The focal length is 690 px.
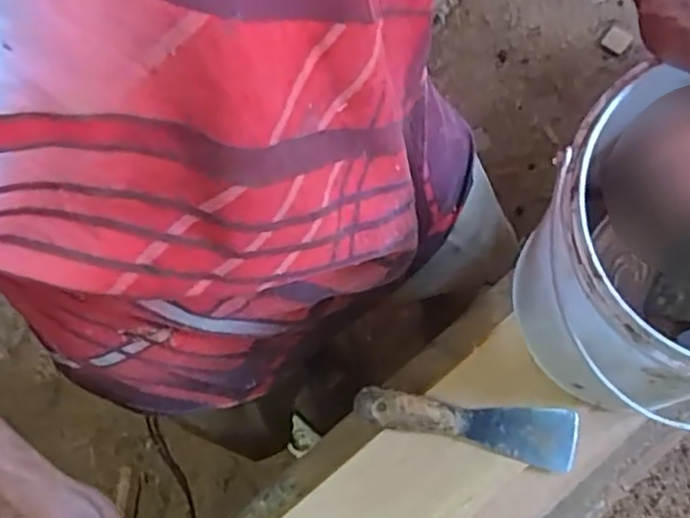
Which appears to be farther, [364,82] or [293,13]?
[364,82]

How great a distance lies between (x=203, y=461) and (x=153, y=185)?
3.433ft

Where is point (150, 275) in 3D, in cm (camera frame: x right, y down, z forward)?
(-8.4, 0.9, 31.7)

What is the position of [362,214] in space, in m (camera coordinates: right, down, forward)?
(0.011, -0.022, 0.370)

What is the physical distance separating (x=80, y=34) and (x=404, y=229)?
23.2cm

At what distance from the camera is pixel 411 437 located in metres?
0.51

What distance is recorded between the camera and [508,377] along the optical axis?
51.1cm

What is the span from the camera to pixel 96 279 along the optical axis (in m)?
0.31

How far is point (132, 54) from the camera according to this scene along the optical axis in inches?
8.99

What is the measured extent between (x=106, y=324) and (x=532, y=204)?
1142mm

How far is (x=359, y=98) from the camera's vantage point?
1.007 ft

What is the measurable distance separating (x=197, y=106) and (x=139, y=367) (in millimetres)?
275

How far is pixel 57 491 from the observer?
0.43m

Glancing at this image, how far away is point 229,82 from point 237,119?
0.048 ft

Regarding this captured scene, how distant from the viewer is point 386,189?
14.91 inches

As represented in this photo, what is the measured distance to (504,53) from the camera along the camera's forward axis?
4.854 feet

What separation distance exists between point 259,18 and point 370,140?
0.11m

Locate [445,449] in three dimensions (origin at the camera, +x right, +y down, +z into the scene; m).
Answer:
(0.077, 0.145, 0.505)

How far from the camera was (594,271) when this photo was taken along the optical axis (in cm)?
33.8
